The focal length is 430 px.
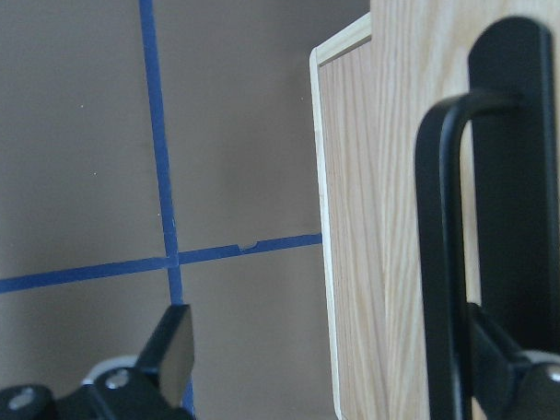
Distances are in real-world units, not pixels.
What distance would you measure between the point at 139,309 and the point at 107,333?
29 millimetres

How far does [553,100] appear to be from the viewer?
13.2cm

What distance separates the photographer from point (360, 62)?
0.910ft

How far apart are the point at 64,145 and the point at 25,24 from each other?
0.082 meters

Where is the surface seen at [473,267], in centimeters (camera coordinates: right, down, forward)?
(7.3, 2.2, 16.1)

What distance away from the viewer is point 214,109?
33.2 cm

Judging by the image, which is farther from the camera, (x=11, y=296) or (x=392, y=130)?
(x=11, y=296)

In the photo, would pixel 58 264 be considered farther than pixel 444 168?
Yes

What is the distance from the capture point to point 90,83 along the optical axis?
0.304 metres

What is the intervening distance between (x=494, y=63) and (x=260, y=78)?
21.8 cm

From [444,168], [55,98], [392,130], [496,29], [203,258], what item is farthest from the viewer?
[203,258]

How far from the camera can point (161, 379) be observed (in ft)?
0.361

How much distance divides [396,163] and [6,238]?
0.261 meters

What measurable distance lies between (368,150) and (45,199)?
224 mm

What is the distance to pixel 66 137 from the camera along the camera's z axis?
302mm

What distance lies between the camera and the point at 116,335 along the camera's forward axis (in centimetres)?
32.5

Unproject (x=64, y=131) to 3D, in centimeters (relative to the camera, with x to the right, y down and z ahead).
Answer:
(-14.9, -5.5, 30.1)

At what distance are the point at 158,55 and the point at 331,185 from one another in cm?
16.1

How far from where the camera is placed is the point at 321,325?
379mm

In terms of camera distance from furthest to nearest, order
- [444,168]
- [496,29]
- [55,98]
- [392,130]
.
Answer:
[55,98]
[392,130]
[496,29]
[444,168]

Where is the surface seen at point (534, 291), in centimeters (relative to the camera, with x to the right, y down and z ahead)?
(8.4, 2.7, 13.9)

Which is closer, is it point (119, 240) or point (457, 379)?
point (457, 379)

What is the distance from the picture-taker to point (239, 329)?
0.355 metres
